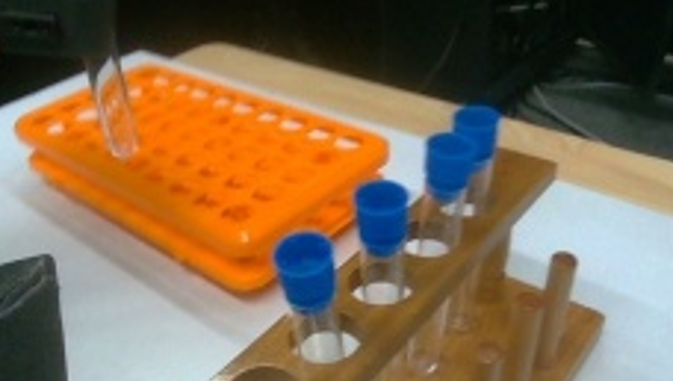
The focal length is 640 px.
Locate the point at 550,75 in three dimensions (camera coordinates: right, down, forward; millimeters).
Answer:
(676, -362, 2104)

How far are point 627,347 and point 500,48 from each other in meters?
1.605

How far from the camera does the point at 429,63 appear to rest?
1.709 metres

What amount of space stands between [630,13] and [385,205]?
177.4 cm

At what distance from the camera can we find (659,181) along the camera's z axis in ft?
1.469

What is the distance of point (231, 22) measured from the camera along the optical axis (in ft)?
5.658

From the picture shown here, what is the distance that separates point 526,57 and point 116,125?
1841 mm

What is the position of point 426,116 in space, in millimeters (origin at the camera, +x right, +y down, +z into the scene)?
(75, -61, 554)

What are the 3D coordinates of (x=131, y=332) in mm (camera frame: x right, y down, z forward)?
(-107, 73, 323)

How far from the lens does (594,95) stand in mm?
1972

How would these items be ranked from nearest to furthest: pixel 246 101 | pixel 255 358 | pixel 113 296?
pixel 255 358, pixel 113 296, pixel 246 101

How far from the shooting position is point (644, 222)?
377 millimetres

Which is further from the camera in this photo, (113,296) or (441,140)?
(113,296)

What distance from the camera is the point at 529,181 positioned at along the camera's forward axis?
26.4 centimetres

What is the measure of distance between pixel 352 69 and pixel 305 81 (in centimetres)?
120.6

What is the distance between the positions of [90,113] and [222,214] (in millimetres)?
184

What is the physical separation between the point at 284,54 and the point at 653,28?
3.004 feet

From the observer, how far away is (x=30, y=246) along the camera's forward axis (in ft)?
1.293

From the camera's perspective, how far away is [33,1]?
0.232 metres

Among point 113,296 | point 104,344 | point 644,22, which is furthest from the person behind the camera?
point 644,22

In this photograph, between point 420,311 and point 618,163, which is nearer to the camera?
point 420,311

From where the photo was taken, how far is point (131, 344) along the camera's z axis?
1.038 feet

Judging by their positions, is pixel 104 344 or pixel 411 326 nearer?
pixel 411 326
